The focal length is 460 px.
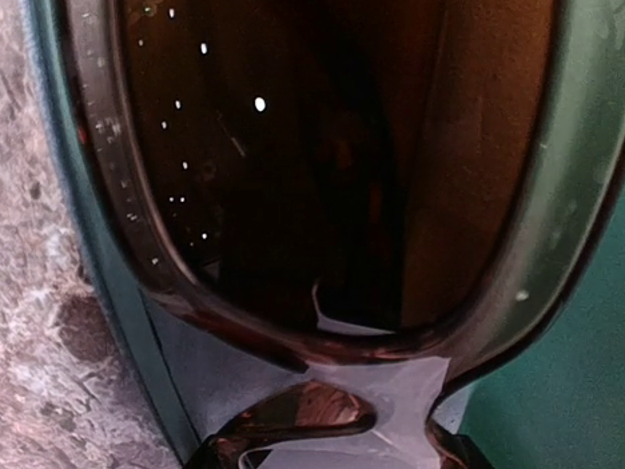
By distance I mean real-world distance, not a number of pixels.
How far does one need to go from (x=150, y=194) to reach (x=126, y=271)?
18 mm

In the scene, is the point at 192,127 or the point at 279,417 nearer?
the point at 192,127

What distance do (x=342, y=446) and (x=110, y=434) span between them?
56mm

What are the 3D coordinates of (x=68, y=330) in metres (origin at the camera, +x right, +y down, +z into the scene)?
(-0.046, 0.018, 0.076)

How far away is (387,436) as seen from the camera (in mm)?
80

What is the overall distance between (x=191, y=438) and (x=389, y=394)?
5.0cm

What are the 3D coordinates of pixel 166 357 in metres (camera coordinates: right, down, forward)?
(-0.029, 0.024, 0.085)

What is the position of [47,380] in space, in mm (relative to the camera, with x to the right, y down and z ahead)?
(-54, 29, 79)

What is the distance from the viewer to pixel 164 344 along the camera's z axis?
0.083 metres

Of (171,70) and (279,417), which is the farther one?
(279,417)

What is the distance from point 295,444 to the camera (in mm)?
84

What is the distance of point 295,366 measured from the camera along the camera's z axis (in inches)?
3.03

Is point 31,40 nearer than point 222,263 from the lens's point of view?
Yes

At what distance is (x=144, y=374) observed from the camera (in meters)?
0.088

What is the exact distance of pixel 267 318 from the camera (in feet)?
0.242

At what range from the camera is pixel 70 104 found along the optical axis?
5.5cm

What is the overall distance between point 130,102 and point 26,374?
5.9 cm

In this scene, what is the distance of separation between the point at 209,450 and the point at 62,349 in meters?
0.034

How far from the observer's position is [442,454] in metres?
0.080

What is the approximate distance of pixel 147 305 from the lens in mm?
78

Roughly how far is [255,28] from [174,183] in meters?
0.025
